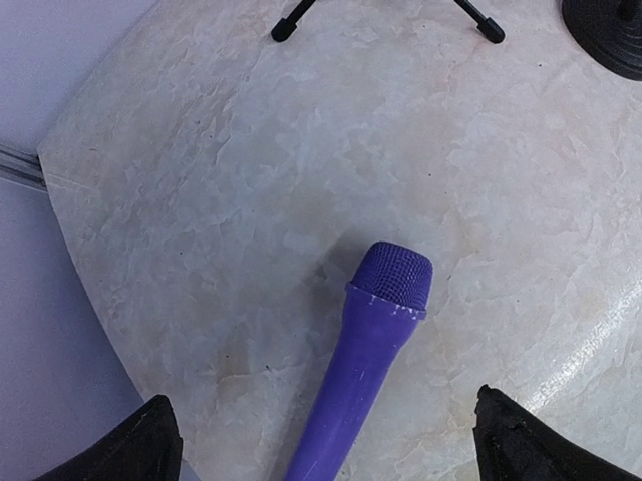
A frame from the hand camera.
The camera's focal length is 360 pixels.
For alignment with the purple microphone, is a left correction of the hand required?
nope
In the image from the wrist camera, what shift lines the gripper up on the tripod stand located at (286, 25)? Answer in a sentence.
In the plane perpendicular to the gripper's axis, the tool must move to align with the tripod stand located at (286, 25) by 3.0 centimeters to the left and 13.6 centimeters up.
How far should I advance the hand so its fingertips are level with the purple microphone? Answer in a sentence.
The gripper's remaining advance to be level with the purple microphone is 8.9 centimeters.
